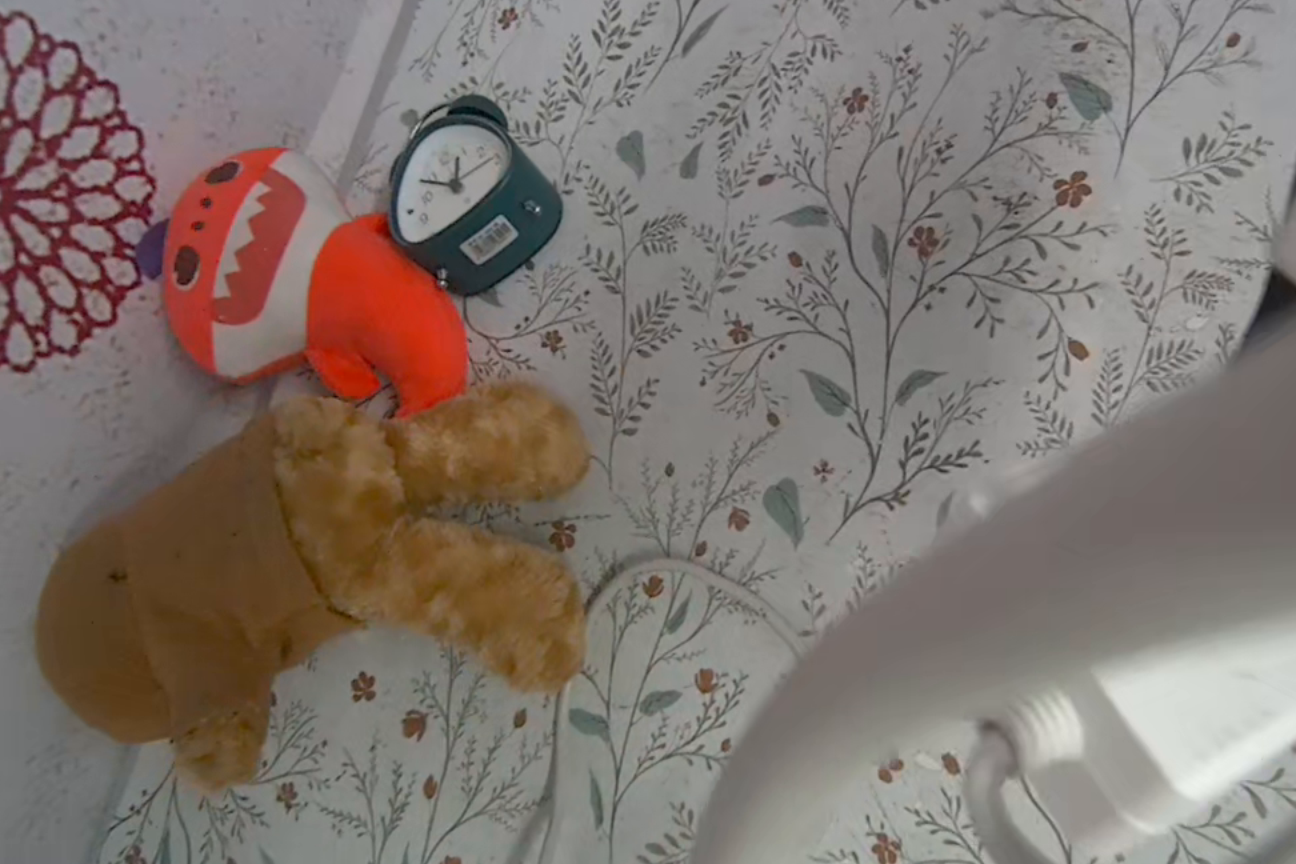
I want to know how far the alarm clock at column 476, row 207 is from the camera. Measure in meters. 0.493
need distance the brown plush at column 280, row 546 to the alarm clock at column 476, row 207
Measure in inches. 7.6
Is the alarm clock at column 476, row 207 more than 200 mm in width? No.
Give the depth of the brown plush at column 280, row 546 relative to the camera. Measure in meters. 0.426
